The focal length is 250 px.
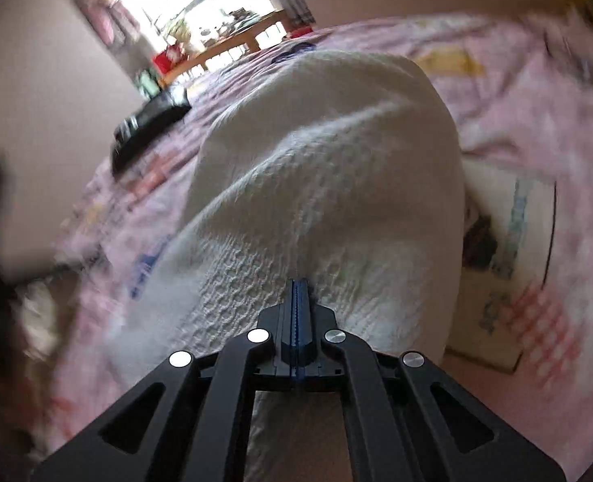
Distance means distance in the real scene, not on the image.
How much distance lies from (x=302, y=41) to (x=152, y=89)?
2.424 meters

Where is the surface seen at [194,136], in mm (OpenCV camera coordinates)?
(-202, -207, 449)

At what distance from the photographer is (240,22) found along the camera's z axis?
1.283m

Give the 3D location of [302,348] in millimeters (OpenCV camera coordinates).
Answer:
(2, 35, 78)

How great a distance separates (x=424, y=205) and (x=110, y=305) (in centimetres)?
41.0

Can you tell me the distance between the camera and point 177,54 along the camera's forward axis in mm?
1524

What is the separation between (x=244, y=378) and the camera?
6.4 cm

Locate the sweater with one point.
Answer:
(317, 157)

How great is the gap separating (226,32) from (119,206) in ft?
5.534

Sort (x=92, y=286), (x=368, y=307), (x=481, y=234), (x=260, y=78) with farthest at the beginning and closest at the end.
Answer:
(x=260, y=78), (x=92, y=286), (x=481, y=234), (x=368, y=307)

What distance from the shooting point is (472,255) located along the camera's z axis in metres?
0.161

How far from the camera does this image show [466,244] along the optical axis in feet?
0.548

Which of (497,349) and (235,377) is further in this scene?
(497,349)

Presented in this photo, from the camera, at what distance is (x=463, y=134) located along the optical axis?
0.209 meters

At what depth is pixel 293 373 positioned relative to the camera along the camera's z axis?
7.4 centimetres

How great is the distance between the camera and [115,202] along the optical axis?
0.477 m

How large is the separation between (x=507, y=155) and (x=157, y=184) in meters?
0.516

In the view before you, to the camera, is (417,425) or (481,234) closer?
(417,425)
